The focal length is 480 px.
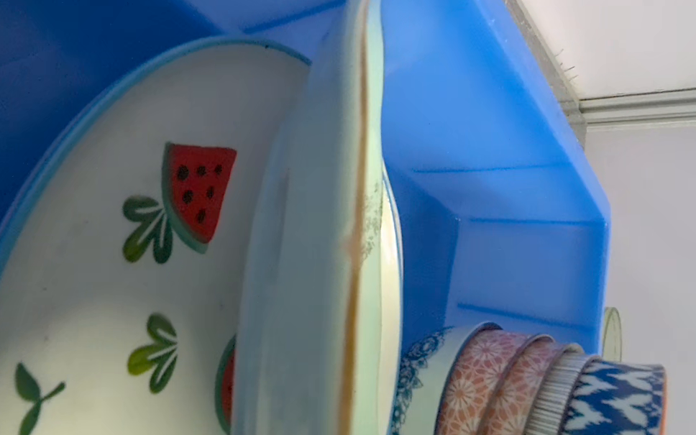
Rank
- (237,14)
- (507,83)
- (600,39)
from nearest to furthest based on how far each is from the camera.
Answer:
(237,14) → (507,83) → (600,39)

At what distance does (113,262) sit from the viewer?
0.373ft

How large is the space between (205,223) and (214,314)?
27 mm

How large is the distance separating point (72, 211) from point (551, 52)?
25.97 inches

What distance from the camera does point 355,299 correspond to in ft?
0.214

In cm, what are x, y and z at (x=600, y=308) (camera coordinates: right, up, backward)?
(14.8, -5.1, -32.5)

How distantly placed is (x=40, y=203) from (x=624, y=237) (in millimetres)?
768

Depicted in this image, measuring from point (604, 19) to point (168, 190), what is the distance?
0.586 metres

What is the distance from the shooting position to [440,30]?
0.545 feet

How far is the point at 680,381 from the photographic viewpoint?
0.670 metres

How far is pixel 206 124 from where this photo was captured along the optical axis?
0.452ft

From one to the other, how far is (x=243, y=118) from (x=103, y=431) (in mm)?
91

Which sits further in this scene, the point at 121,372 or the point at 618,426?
the point at 618,426

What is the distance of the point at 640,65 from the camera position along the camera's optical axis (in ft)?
2.187

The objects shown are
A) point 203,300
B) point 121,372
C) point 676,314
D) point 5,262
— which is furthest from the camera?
point 676,314

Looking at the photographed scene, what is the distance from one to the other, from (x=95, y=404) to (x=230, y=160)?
0.245 feet

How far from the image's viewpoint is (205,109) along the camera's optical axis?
0.448 feet

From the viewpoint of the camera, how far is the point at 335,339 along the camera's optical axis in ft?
0.210

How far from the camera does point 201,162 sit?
14.0 cm

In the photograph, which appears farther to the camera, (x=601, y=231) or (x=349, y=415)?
(x=601, y=231)

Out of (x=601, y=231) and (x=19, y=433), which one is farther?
(x=601, y=231)

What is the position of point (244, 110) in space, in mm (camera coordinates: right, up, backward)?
(-33, 32, -149)

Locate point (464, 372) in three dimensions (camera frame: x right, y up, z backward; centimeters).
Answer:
(5.2, -6.8, -24.5)
